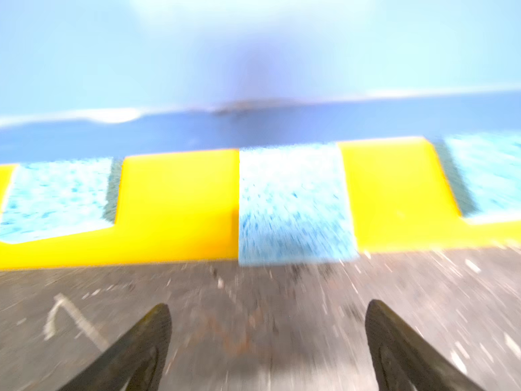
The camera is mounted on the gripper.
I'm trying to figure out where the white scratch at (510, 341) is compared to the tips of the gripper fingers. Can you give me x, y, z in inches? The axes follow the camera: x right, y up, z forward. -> 6.0, -1.5, 1.8
